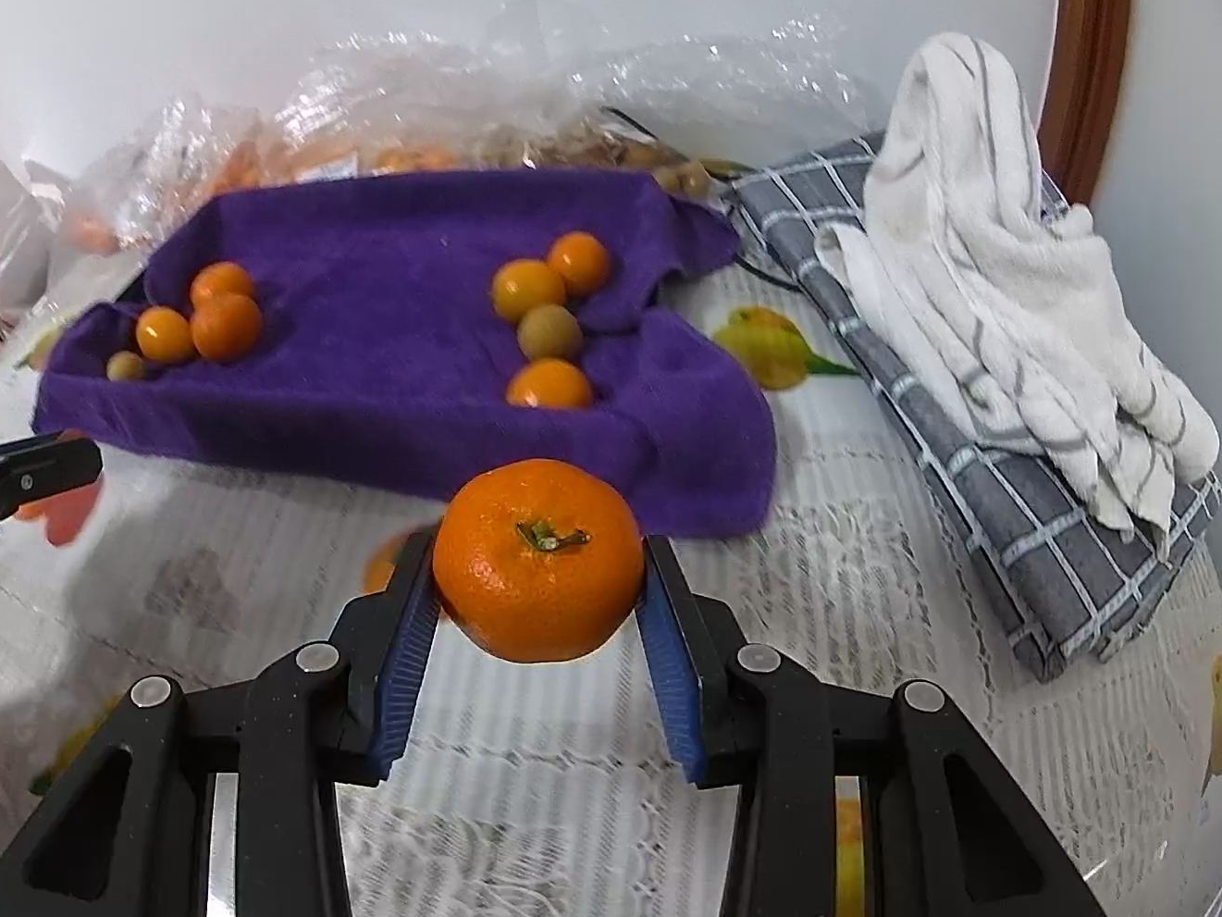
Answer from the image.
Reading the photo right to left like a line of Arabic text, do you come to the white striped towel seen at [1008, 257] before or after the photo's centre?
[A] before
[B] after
[A] before
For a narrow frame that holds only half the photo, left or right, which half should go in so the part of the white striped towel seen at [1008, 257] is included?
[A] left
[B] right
[B] right
